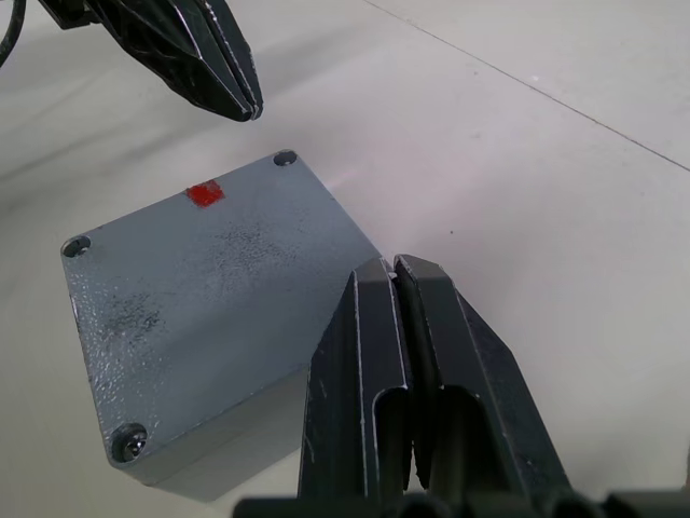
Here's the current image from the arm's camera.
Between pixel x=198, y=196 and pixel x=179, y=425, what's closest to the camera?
Pixel x=179, y=425
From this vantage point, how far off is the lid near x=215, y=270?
4.4 inches
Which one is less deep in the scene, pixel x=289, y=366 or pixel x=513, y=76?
Pixel x=289, y=366
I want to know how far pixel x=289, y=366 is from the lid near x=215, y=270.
1.4 inches
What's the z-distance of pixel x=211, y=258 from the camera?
4.5 inches
